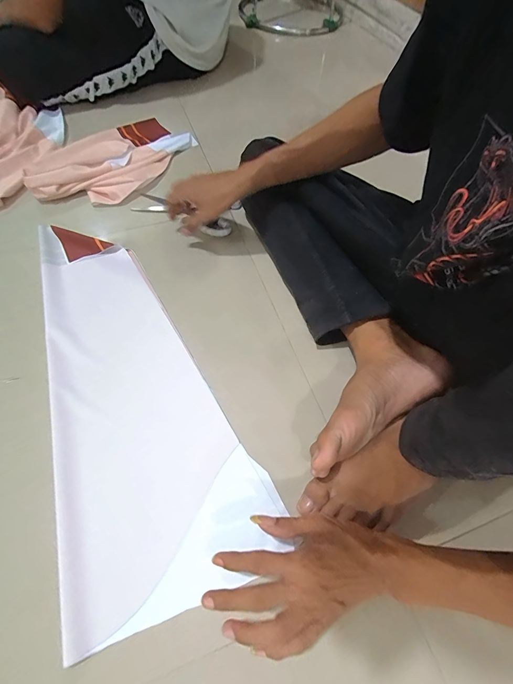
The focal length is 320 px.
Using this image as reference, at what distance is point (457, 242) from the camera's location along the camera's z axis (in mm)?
237

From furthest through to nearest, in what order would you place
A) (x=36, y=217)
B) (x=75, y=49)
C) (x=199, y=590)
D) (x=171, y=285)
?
(x=75, y=49), (x=36, y=217), (x=171, y=285), (x=199, y=590)

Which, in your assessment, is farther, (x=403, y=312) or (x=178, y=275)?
(x=178, y=275)

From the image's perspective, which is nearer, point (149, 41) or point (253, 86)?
point (149, 41)

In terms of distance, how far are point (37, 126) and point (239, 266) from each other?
56.8cm

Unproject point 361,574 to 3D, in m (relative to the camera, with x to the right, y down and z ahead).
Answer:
(0.094, 0.208, 0.289)

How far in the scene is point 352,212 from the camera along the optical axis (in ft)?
1.511

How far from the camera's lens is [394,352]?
40.2cm

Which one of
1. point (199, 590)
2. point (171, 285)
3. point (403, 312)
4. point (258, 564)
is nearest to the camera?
point (258, 564)

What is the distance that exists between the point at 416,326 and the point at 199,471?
36.2 centimetres

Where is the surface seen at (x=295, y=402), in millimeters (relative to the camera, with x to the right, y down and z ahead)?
(53, 81, 435)

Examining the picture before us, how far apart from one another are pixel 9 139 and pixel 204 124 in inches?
18.30

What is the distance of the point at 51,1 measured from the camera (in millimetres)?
632

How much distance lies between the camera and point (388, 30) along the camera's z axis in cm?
96.2

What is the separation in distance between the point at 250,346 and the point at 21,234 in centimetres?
45.6

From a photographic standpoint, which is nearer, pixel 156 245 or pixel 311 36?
pixel 156 245

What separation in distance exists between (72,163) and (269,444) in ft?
2.039

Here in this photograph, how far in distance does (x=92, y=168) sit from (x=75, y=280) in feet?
0.873

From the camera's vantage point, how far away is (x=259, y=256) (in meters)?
0.553

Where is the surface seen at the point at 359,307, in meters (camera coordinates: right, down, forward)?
(0.138, -0.046, 0.431)

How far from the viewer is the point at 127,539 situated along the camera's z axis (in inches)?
14.68

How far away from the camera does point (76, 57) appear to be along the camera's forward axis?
727 millimetres

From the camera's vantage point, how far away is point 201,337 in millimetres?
481
